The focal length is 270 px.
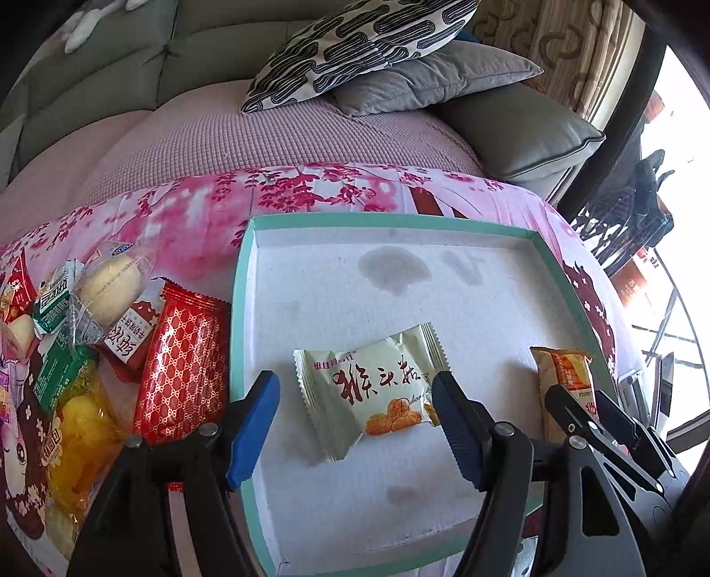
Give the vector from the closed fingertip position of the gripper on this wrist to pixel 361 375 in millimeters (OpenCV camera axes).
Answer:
(5, 3, 14)

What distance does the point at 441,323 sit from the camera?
19.6cm

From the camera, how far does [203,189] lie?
0.24 m

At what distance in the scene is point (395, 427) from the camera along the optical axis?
0.13 metres

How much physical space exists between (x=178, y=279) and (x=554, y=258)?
0.36m

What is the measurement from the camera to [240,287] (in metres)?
0.16

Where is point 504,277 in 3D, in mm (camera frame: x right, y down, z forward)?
(146, -27, 235)

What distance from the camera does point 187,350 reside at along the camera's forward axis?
134mm

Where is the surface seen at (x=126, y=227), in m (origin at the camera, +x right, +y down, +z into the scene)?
(-0.235, -0.080, 0.200)

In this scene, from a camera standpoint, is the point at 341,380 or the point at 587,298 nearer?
the point at 341,380

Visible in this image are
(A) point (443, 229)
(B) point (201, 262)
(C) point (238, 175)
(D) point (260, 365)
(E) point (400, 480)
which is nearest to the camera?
(E) point (400, 480)

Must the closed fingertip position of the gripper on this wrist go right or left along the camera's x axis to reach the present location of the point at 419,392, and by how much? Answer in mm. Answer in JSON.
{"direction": "right", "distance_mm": 37}

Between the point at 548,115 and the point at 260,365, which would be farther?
the point at 548,115

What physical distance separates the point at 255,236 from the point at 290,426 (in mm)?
140

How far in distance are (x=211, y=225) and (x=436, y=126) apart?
416mm

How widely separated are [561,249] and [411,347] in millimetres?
294

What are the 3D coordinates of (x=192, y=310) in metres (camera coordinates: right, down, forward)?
(-0.097, 0.003, 0.143)

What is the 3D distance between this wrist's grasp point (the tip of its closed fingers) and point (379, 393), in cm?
2.1

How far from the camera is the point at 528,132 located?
33.3 cm

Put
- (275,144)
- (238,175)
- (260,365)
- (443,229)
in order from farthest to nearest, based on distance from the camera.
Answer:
(275,144) → (238,175) → (443,229) → (260,365)

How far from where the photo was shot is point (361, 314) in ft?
0.62

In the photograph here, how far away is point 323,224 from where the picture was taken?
205mm

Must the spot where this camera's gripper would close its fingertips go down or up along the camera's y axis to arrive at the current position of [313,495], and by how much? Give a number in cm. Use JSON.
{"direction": "down", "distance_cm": 7.1}

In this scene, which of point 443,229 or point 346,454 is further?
point 443,229

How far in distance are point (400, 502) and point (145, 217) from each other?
32.7 centimetres

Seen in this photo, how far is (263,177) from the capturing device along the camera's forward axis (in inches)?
10.06

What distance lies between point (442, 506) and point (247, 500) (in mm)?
113
